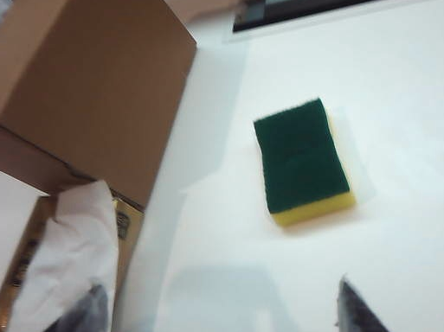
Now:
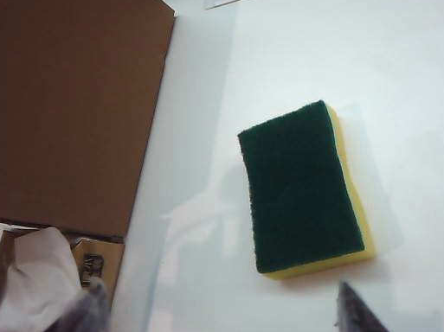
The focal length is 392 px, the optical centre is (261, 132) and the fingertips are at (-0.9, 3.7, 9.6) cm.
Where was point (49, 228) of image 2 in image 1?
[96, 182]
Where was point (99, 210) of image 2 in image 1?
[131, 179]
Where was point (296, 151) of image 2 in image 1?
[299, 132]
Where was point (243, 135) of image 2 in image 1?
[258, 122]
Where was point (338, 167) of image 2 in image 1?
[331, 141]
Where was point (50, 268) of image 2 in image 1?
[89, 218]
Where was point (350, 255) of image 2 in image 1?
[339, 197]
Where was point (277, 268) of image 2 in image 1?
[284, 209]
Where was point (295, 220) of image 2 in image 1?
[298, 176]
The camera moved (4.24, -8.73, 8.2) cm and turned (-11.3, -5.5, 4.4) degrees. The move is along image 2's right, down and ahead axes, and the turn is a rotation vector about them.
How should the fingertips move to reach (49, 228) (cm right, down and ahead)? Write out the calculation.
Match in image 1: (96, 182)
Lens distortion: small
Corrected for the turn = (96, 182) rotated by (11.3, 5.5, -4.4) degrees = (141, 115)
Shift in y = 115 - 228 = -113 px
Pixels from centre = 115 - 132 = -17 px
Depth = (focal length * move down - pixels from centre * move ahead) / shift = (392 * (-8.73) - (-17) * 8.2) / (-113) = (-3422.16 - (-139.4)) / (-113) = -3282.76 / (-113) = 29.1 cm
Right of the camera ~ -15.6 cm
Down from the camera ~ 7.0 cm
Offset = (right, down, depth) - fingertips = (-15.6, 7.0, 29.1) - (-0.9, 3.7, 9.6) = (-14.7, 3.3, 19.5) cm
Between the fingers? no
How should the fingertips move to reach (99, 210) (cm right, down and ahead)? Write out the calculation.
Match in image 1: (131, 179)
Lens distortion: small
Corrected for the turn = (131, 179) rotated by (11.3, 5.5, -4.4) degrees = (173, 109)
Shift in y = 109 - 210 = -101 px
Pixels from centre = 109 - 132 = -23 px
Depth = (focal length * move down - pixels from centre * move ahead) / shift = (392 * (-8.73) - (-23) * 8.2) / (-101) = (-3422.16 - (-188.6)) / (-101) = -3233.56 / (-101) = 32.0 cm
Right of the camera = (x - centre x) * depth / focal length = (99 - 261) * 32.0 / 392 = -13.2 cm
Down from the camera = (y - centre y) * depth / focal length = (210 - 132) * 32.0 / 392 = 6.4 cm
Offset = (right, down, depth) - fingertips = (-13.2, 6.4, 32.0) - (-0.9, 3.7, 9.6) = (-12.3, 2.7, 22.4) cm
Between the fingers? no
